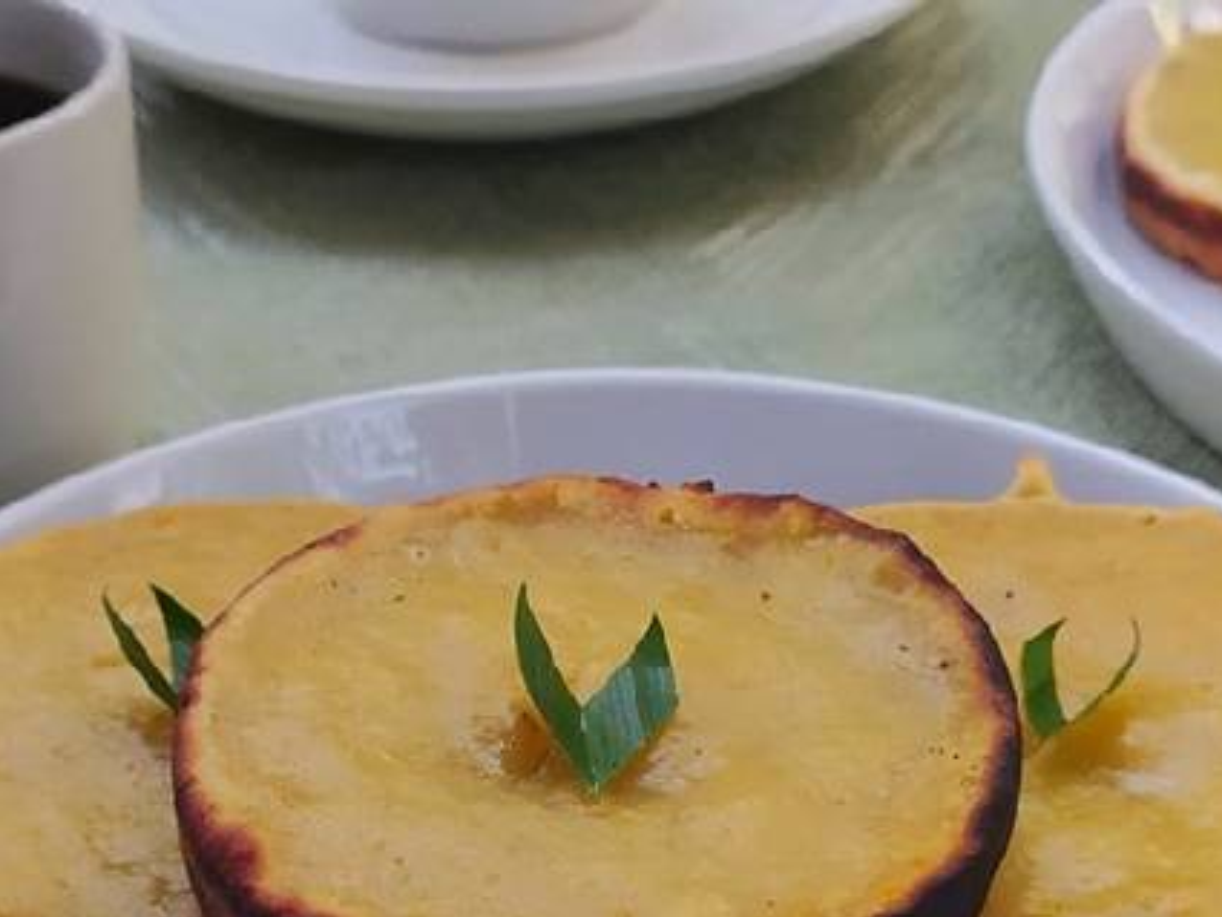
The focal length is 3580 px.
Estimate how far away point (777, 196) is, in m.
0.629
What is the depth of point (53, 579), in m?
0.455
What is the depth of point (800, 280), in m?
0.602
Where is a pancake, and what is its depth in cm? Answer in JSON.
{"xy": [636, 881], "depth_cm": 37.9}
